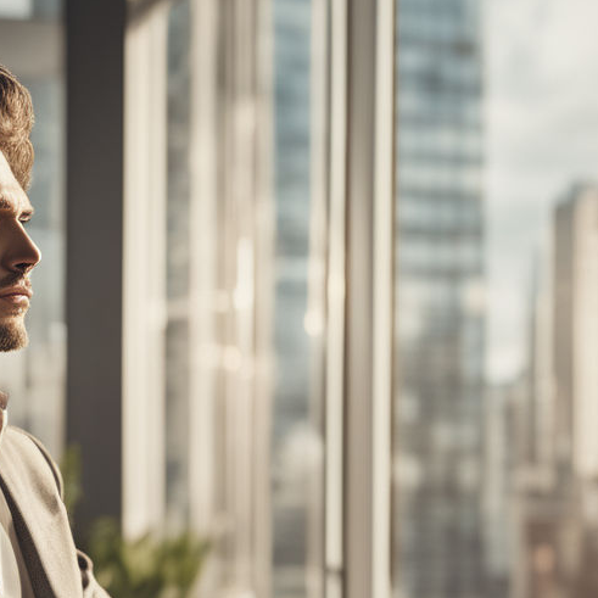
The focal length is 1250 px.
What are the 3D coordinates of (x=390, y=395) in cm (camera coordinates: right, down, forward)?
(30, 32, 417)

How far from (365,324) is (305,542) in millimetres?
1067

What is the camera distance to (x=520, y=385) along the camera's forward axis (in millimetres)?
3460

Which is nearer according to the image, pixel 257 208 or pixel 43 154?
pixel 257 208

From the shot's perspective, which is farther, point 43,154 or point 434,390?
point 43,154

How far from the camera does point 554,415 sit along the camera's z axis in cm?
330

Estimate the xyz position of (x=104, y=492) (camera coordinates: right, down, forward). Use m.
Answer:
(-0.83, 0.82, 5.23)

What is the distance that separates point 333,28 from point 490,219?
3.83 ft

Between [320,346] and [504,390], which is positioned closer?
[504,390]

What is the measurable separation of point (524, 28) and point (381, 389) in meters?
1.23

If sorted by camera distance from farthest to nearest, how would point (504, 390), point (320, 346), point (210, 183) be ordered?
point (210, 183)
point (320, 346)
point (504, 390)

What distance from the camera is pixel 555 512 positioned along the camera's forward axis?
3.29m

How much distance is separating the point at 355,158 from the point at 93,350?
1622 millimetres

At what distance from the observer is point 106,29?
5.38 meters

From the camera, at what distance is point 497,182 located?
11.8 feet

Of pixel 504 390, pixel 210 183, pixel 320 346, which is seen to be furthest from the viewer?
pixel 210 183

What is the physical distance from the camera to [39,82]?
21.2 feet

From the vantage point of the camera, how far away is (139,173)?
256 inches

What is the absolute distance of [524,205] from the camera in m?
3.46

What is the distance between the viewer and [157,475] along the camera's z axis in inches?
251

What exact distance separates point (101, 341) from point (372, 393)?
159 cm

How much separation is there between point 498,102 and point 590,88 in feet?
1.45

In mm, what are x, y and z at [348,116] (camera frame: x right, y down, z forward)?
(162, -598, 4238)
